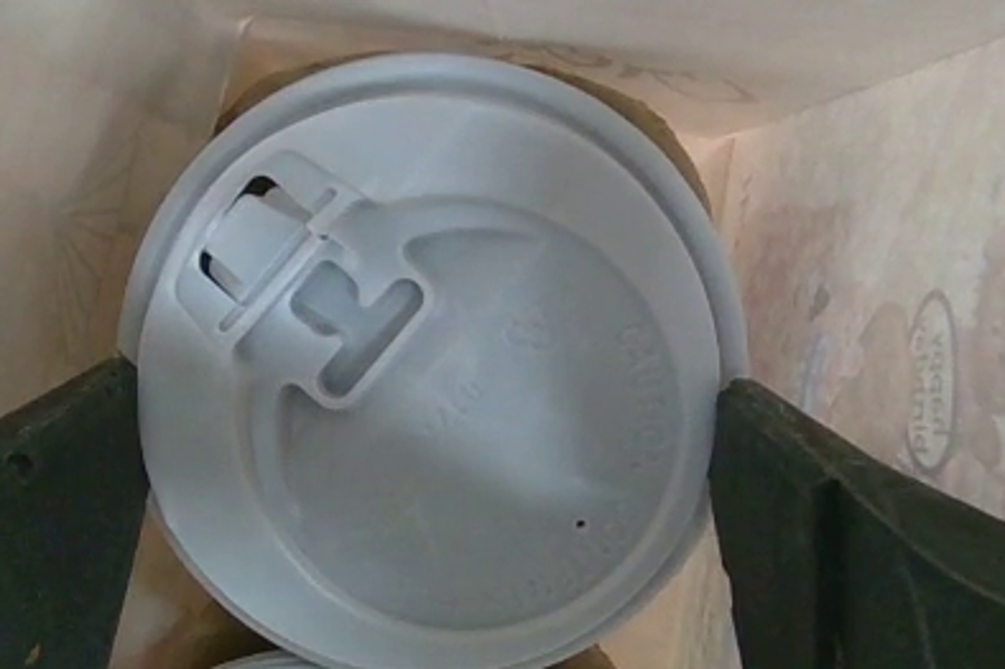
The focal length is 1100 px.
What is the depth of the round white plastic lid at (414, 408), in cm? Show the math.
True span ≈ 8.1 cm
Edges: (344, 667), (507, 66)
Apparent span = √((507 − 344)² + (667 − 66)²) = 623 px
Distance from the camera = focal length × true span / apparent span = 1100 × 8.1 / 623 = 14.3 cm
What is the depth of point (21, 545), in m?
0.108
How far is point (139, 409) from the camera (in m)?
0.143
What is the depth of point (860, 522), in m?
0.093
